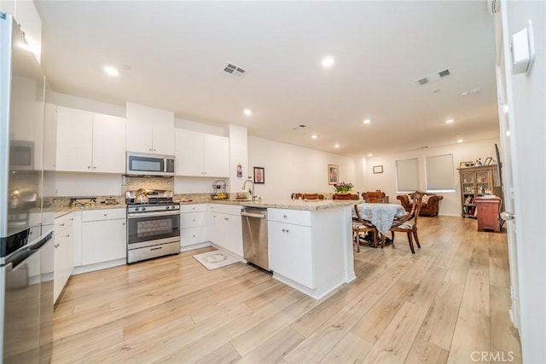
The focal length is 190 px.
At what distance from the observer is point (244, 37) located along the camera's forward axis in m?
1.96

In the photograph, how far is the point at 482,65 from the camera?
2480mm

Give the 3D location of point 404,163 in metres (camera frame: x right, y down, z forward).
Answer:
(5.46, -0.78, 8.07)

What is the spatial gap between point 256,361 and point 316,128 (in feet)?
14.7

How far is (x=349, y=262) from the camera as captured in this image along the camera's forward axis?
2312mm

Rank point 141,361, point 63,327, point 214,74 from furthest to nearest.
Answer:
point 214,74 > point 63,327 > point 141,361

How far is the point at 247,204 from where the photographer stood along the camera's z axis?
270 centimetres

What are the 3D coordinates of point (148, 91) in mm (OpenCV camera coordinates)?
(-1856, -1352, 2912)

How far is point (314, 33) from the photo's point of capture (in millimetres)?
1913

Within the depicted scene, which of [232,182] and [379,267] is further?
[232,182]

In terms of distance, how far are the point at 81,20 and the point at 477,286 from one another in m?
4.63

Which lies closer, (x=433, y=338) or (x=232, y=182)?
(x=433, y=338)

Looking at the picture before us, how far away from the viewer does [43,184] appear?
1.14m

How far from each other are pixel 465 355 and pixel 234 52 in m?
3.17

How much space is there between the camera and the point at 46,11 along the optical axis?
1633 mm

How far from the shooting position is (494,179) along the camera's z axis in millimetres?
5754

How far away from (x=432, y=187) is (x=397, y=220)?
18.3ft

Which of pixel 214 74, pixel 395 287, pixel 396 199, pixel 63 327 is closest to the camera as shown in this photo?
pixel 63 327

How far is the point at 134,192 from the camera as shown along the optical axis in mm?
3432

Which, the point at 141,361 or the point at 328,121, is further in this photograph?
the point at 328,121

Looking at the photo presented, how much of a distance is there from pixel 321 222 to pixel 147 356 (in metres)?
1.70

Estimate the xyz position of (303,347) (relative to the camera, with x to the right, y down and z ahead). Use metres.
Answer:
(0.21, 1.15, 1.35)

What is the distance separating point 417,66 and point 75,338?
4.37 m
